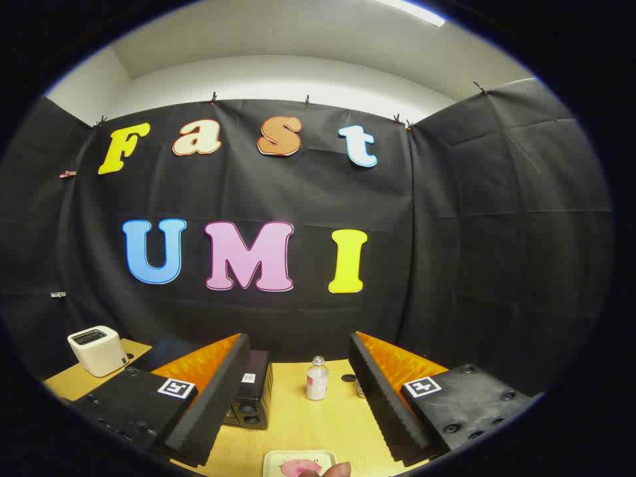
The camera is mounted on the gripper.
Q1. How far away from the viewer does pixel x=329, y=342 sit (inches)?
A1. About 34.1 inches.

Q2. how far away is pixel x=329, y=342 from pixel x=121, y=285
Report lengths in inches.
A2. About 39.9 inches.

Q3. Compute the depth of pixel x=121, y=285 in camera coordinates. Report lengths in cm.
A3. About 66.0 centimeters.

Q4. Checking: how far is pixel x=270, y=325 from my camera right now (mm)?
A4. About 813 millimeters.

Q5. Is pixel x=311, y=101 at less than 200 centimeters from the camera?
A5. Yes.

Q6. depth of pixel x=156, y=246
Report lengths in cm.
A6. About 72.5 centimeters.

